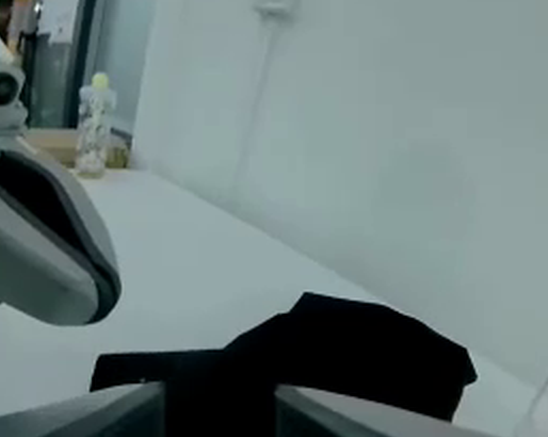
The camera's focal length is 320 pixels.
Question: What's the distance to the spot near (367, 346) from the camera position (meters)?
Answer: I'd estimate 0.329 m.

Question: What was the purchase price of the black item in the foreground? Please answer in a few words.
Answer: Cannot be determined from the photo.

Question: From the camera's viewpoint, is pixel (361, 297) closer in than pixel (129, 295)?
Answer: No

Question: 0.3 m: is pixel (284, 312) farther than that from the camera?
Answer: Yes

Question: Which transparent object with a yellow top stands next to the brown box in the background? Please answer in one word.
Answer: Bottle

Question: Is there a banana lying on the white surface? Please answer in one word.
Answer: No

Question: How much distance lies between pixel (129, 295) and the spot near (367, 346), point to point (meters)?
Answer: My estimate is 0.279 m.

